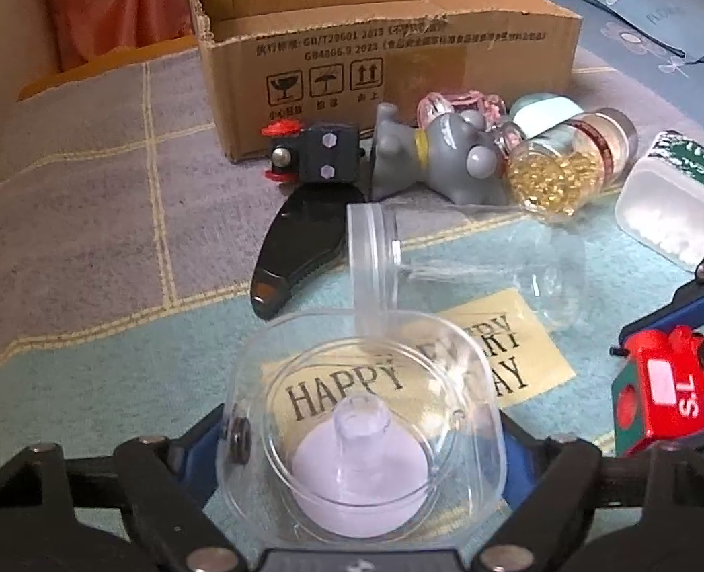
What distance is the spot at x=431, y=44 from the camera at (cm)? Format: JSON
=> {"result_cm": 26.6}
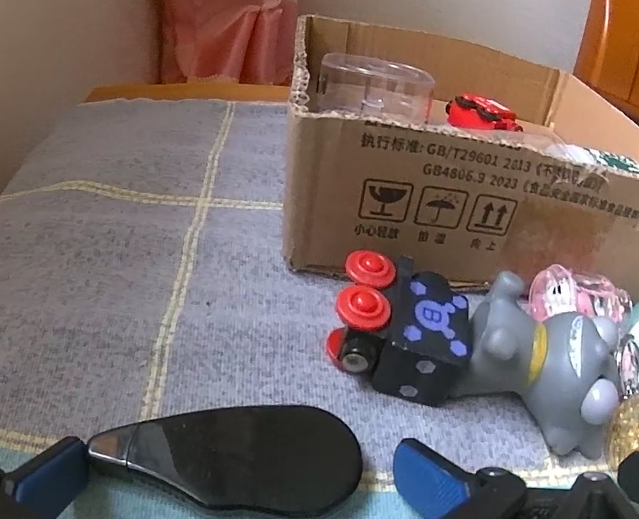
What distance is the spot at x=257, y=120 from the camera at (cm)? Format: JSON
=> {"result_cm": 33.3}
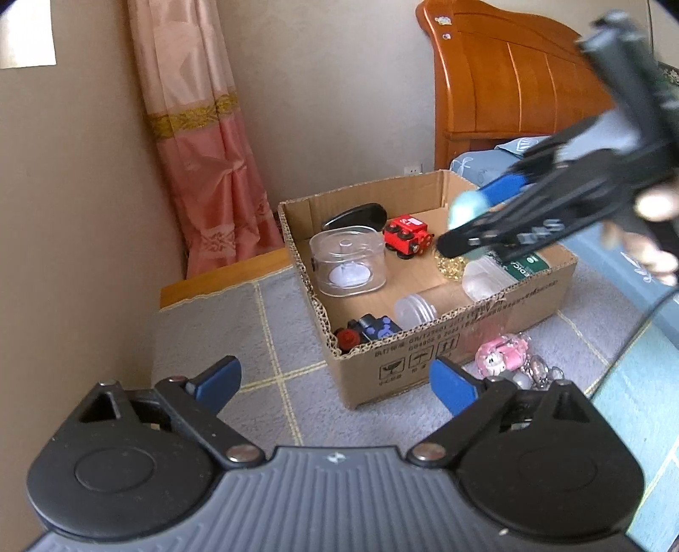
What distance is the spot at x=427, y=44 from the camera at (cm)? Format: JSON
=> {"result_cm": 87.9}
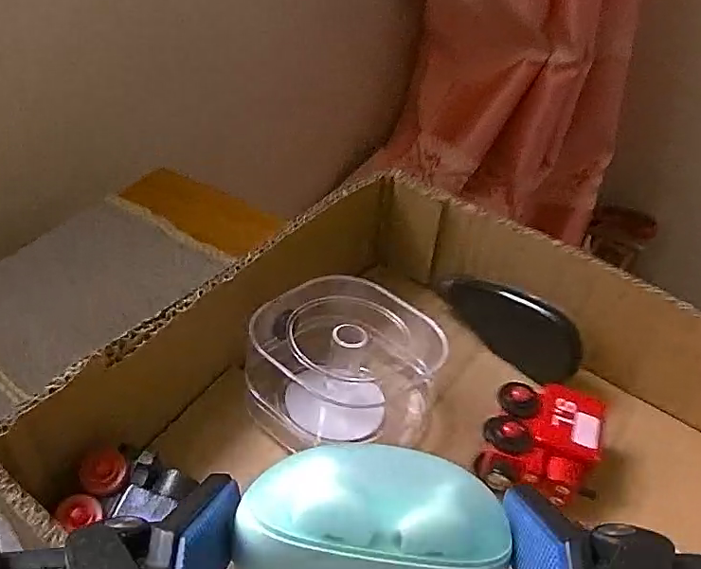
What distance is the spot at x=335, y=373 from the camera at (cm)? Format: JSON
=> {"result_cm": 27.2}
